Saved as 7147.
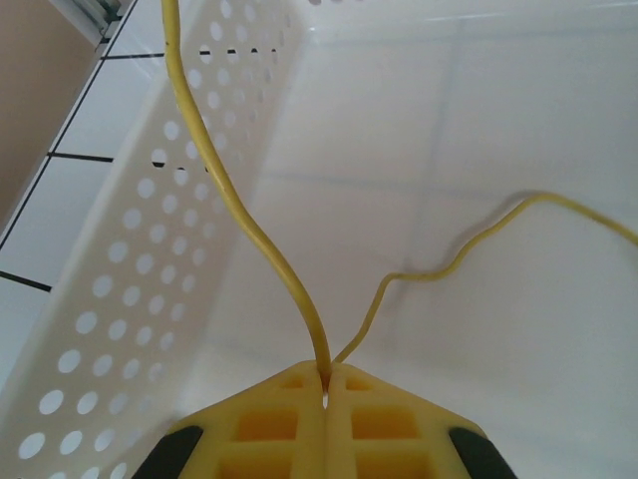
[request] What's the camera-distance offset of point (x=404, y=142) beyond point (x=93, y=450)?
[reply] About 0.048 metres.
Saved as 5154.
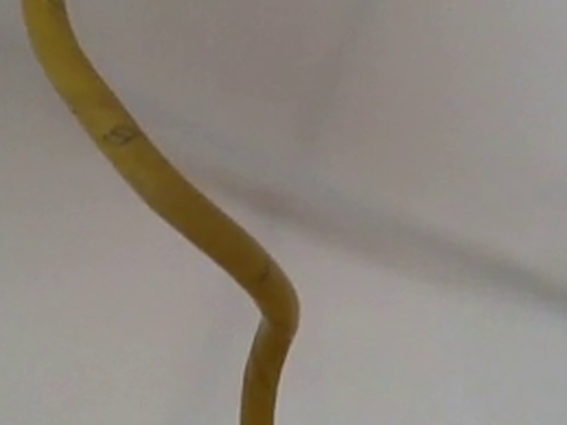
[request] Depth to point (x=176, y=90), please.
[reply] About 0.193 metres.
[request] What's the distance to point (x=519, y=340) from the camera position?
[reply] About 0.200 metres.
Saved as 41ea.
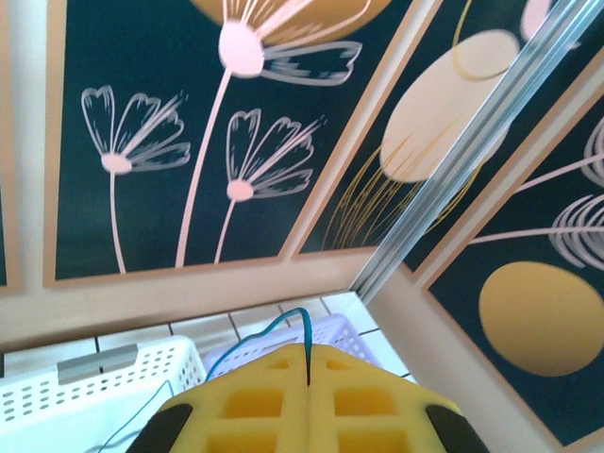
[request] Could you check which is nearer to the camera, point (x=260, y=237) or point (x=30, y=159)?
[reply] Point (x=30, y=159).
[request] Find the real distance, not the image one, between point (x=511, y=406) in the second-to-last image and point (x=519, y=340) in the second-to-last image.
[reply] About 0.015 metres.
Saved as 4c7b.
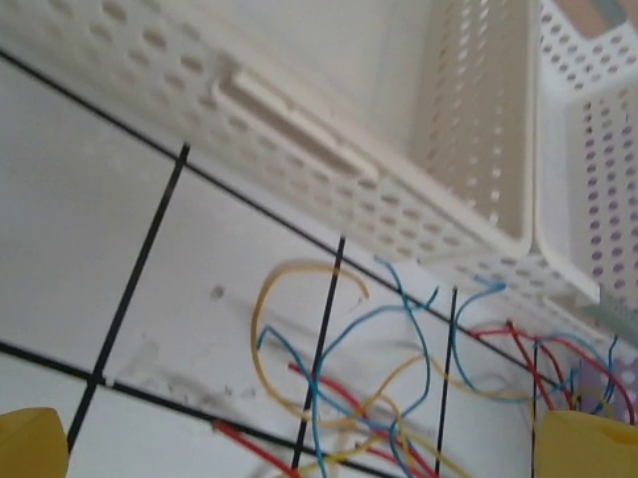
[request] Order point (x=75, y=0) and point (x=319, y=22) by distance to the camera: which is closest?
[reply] Point (x=75, y=0).
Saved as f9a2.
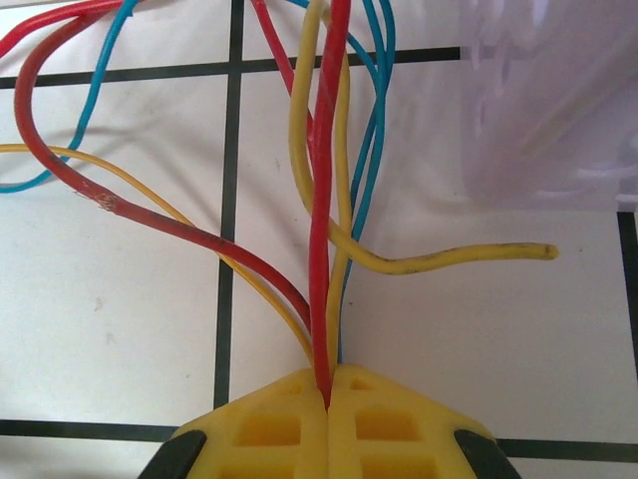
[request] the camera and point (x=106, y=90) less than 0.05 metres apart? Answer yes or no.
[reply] No.
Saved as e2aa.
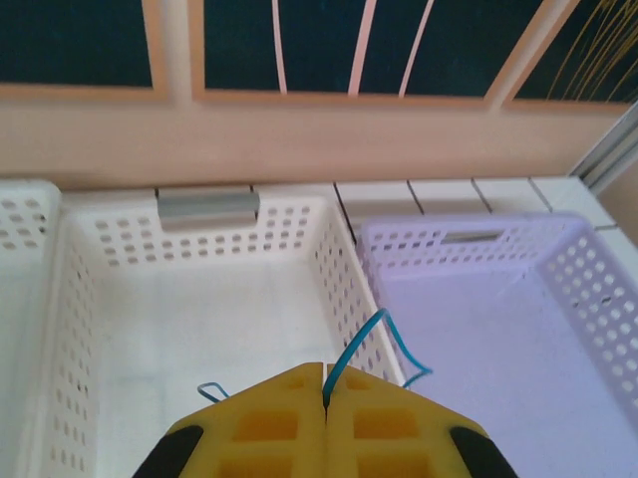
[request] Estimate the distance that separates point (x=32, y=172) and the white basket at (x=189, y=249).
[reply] About 0.169 metres.
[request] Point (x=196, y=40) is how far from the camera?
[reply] About 0.312 metres.
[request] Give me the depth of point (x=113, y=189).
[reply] About 0.406 metres.
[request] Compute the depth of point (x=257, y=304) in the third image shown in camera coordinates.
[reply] About 0.679 metres.
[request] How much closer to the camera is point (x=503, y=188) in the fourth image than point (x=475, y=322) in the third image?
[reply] 0.382 metres.
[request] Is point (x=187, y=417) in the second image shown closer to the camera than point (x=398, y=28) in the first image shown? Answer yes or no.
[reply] Yes.
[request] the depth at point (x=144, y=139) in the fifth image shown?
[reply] About 0.112 metres.
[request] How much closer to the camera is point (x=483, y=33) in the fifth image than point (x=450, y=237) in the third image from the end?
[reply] 0.150 metres.
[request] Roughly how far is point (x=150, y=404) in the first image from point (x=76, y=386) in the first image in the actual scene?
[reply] About 0.044 metres.
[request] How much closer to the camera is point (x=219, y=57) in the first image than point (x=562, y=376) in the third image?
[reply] 0.352 metres.
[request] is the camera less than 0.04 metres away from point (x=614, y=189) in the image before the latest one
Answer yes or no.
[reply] No.
